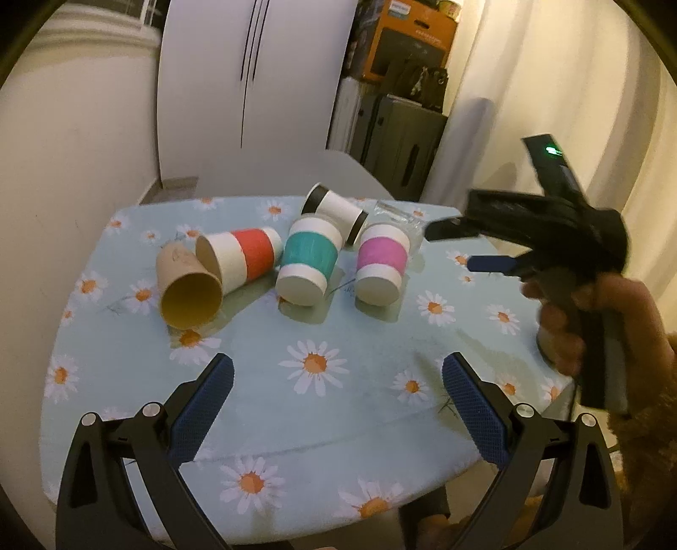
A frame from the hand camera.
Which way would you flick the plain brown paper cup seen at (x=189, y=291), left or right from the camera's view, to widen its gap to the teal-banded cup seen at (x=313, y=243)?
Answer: Left.
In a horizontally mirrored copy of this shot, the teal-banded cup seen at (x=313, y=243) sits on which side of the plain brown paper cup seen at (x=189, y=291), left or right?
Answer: Left.
